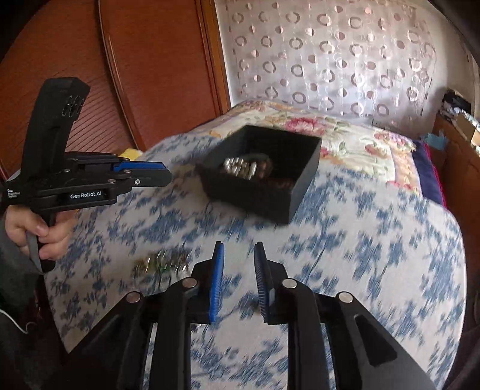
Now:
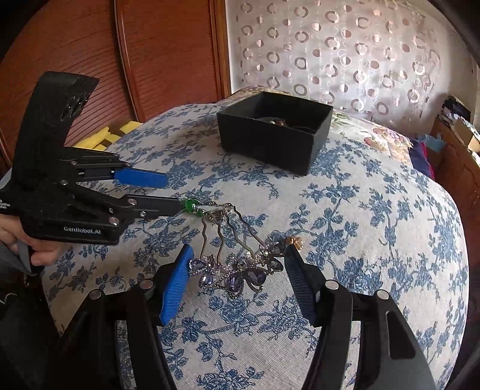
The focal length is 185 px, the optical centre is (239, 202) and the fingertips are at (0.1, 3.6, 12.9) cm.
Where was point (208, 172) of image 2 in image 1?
[190, 225]
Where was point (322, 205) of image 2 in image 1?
[301, 261]
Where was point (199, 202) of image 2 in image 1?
[181, 260]
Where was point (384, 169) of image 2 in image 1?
[378, 204]
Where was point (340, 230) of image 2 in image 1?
[317, 287]
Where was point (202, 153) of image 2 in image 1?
[186, 200]
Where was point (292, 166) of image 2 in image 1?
[274, 215]
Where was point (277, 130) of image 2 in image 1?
[255, 187]
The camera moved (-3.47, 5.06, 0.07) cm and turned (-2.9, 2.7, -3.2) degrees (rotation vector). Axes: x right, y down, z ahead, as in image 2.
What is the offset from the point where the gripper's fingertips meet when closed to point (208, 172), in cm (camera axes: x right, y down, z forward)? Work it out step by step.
Match in image 1: (190, 225)
Lens distortion: small
With the camera's turn undone = (190, 225) rotated by (2.9, -2.7, 3.2) degrees = (180, 213)
Parallax in y = 213 - 172 = 41 px
Pixels from centre = 213 - 202 = 11 px
Depth = (focal length · move down - pixels from centre · move ahead) / parallax = (185 · 5.06 - 11 · 0.07) / 41 = (936.1 - 0.77) / 41 = 935.33 / 41 = 22.8 cm
Right of the camera = (x - centre x) · depth / focal length = (208 - 239) · 22.8 / 185 = -3.8 cm
Down from the camera = (y - centre y) · depth / focal length = (172 - 202) · 22.8 / 185 = -3.7 cm
From the fingertips = (right, down, depth) - fingertips = (-3.8, -3.7, 22.8) - (0.1, 3.6, 12.9) = (-3.9, -7.3, 9.9) cm
Would the fingertips close on that exact spot? no
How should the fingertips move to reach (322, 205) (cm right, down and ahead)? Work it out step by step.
Match in image 1: (301, 261)
Lens distortion: too large to triangulate
Estimated depth ≈ 17.9 cm
Right of the camera ≈ 8.6 cm
Down from the camera ≈ 0.4 cm
From the fingertips = (right, down, depth) - fingertips = (8.6, 0.4, 17.9) - (0.1, 3.6, 12.9) = (8.5, -3.2, 5.0) cm
Would the fingertips close on that exact spot? no
